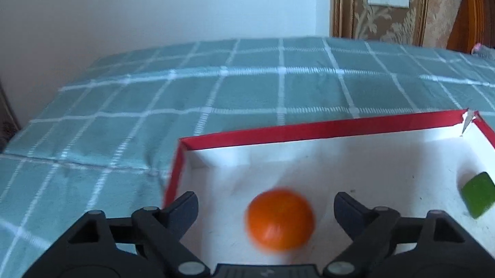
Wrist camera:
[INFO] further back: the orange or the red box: The red box
